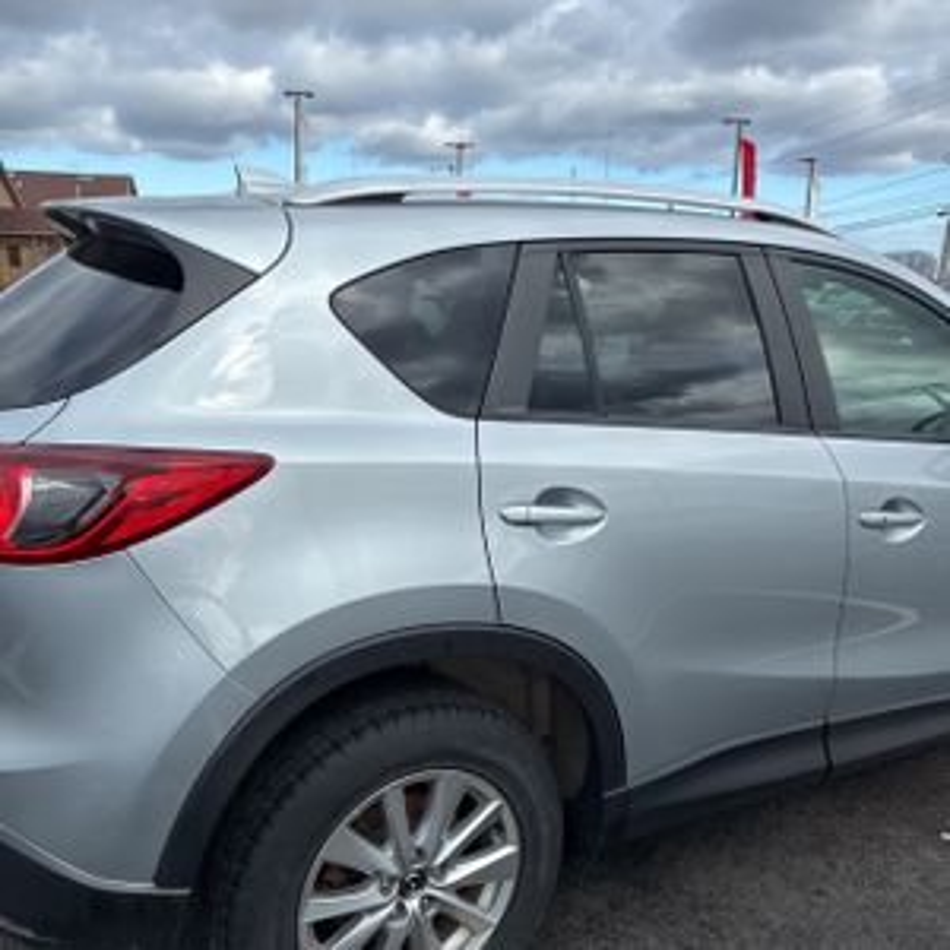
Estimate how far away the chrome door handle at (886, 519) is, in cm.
228.8
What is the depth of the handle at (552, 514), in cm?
179.0
